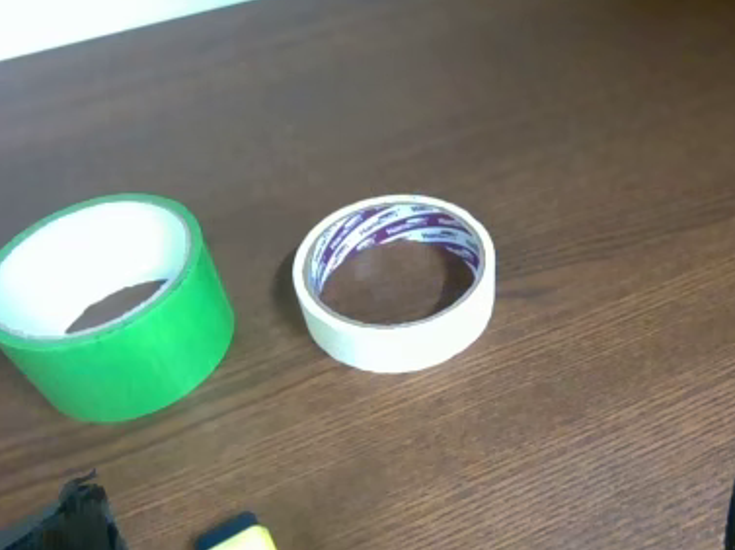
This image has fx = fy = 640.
- One person says the white tape roll at (414, 346) is left of the green tape roll at (114, 369) in the camera view; another says right. Which word did the correct person use: left or right?
(a) left
(b) right
- (b)
- If the white tape roll at (414, 346) were packed so it is in the same image column as the green tape roll at (114, 369), would that mean pushing it right?
(a) no
(b) yes
- (a)
